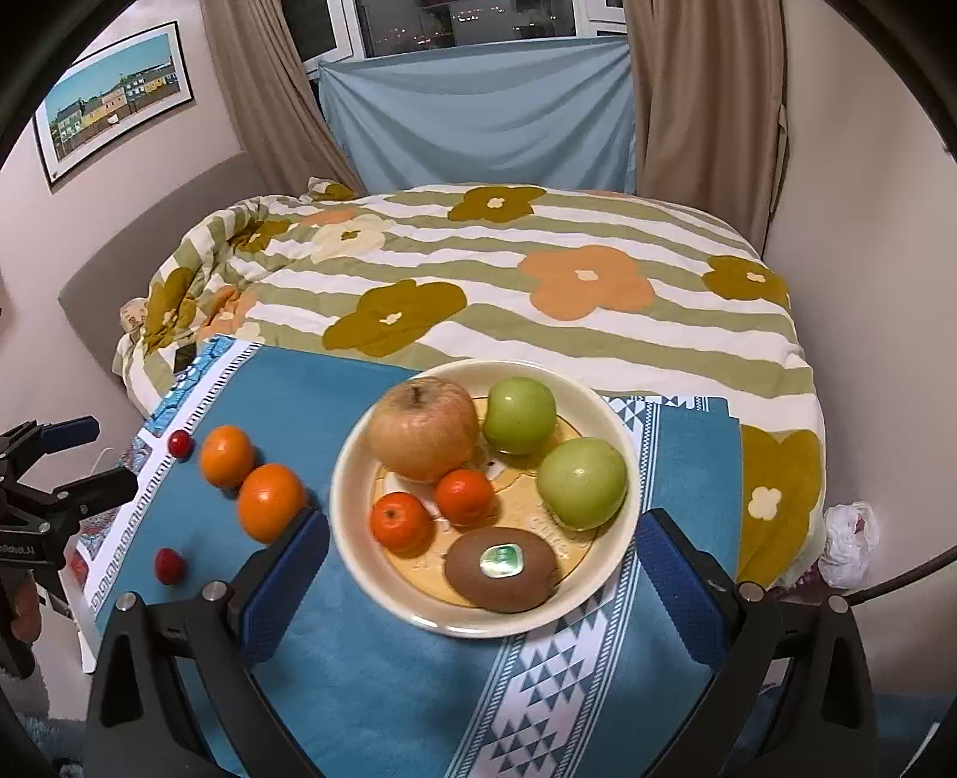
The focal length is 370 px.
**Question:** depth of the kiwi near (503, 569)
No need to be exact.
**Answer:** 18 cm

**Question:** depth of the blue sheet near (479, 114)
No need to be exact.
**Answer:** 109 cm

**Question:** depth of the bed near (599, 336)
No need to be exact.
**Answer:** 61 cm

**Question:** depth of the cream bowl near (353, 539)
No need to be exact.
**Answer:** 21 cm

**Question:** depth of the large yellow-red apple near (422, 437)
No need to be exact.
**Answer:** 21 cm

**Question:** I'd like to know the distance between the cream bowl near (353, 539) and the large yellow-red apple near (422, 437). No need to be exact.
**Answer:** 8 cm

